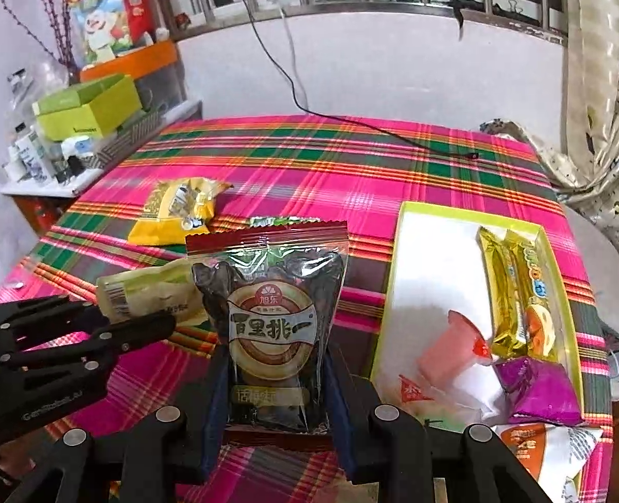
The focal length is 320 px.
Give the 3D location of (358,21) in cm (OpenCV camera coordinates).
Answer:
(12.6, -52.3, 57.7)

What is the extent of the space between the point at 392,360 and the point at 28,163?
34.79 inches

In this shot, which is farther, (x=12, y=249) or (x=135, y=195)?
(x=12, y=249)

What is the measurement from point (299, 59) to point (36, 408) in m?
0.82

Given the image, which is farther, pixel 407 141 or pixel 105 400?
pixel 407 141

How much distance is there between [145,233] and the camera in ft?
1.05

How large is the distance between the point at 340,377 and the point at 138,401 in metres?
0.20

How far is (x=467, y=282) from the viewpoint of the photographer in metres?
0.25

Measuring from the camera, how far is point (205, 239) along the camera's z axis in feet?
0.40

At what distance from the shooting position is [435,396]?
148 millimetres

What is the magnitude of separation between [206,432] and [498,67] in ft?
2.58

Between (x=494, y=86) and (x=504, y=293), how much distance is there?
1.940 ft

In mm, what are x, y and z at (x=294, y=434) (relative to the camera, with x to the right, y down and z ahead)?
(-4, 67, 103)

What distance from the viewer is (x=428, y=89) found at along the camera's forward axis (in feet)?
2.07

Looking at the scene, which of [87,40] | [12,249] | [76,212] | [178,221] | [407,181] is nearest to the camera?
[178,221]

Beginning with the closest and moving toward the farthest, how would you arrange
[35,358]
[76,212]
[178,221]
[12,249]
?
1. [35,358]
2. [178,221]
3. [76,212]
4. [12,249]

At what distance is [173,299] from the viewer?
0.586ft

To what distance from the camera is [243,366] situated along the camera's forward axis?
10.7 cm

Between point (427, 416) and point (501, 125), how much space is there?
2.188 feet

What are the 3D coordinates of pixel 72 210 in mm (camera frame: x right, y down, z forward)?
(-411, -79, 441)

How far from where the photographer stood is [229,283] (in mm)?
119

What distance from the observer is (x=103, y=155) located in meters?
0.57

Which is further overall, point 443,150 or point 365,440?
point 443,150
